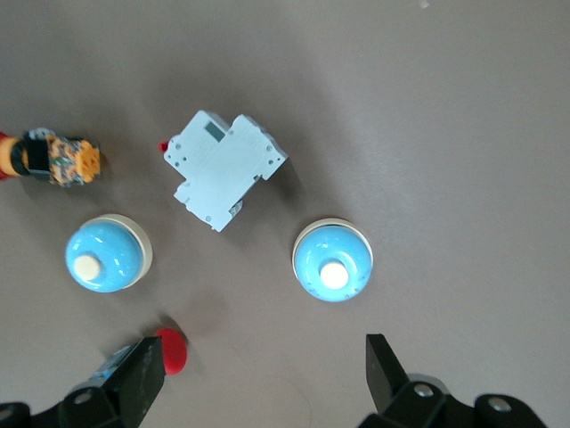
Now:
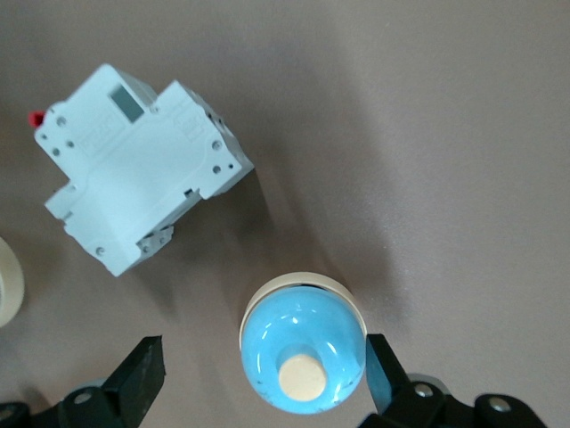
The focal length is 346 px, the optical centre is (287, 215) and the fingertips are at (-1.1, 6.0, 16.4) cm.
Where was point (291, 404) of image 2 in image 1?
[330, 292]
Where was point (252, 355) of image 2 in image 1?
[302, 269]
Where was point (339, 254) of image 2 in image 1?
[348, 204]
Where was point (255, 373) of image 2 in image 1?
[305, 279]
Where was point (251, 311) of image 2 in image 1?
[298, 245]
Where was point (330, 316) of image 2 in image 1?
[348, 241]
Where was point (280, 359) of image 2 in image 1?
[320, 267]
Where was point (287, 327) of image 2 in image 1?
[321, 250]
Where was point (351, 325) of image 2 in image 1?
[360, 245]
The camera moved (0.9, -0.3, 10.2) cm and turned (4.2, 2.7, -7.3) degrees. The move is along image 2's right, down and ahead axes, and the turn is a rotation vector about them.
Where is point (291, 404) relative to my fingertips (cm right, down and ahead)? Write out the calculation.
In image 1: (330, 292)
Lens distortion: small
Without the rotation = (330, 292) rotated by (-4.2, -2.7, 7.3) degrees = (302, 323)
Disparity in y = 323 − 404 = -81 px
Pixels from centre = 323 − 215 = 108 px
Depth = (focal length × move down − pixels from centre × move ahead) / disparity = (346 × (-0.3) − 108 × 10.2) / (-81) = (-103.8 − 1101.6) / (-81) = -1205.4 / (-81) = 14.9 cm
Right of the camera = (x − centre x) × depth / focal length = (291 − 287) × 14.9 / 346 = 0.2 cm
Down from the camera = (y − centre y) × depth / focal length = (404 − 215) × 14.9 / 346 = 8.1 cm
Offset = (right, down, depth) − fingertips = (0.2, 8.1, 14.9) − (-1.1, 6.0, 16.4) = (1.3, 2.1, -1.5) cm
Would closing now pinch that exact spot? no
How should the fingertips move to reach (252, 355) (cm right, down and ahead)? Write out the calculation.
In image 1: (302, 269)
Lens distortion: small
Without the rotation = (302, 269) rotated by (-4.2, -2.7, 7.3) degrees = (277, 296)
Disparity in y = 296 − 355 = -59 px
Pixels from centre = 296 − 215 = 81 px
Depth = (focal length × move down − pixels from centre × move ahead) / disparity = (346 × (-0.3) − 81 × 10.2) / (-59) = (-103.8 − 826.2) / (-59) = -930 / (-59) = 15.8 cm
Right of the camera = (x − centre x) × depth / focal length = (252 − 287) × 15.8 / 346 = -1.6 cm
Down from the camera = (y − centre y) × depth / focal length = (355 − 215) × 15.8 / 346 = 6.4 cm
Offset = (right, down, depth) − fingertips = (-1.6, 6.4, 15.8) − (-1.1, 6.0, 16.4) = (-0.5, 0.4, -0.6) cm
Would closing now pinch that exact spot? yes
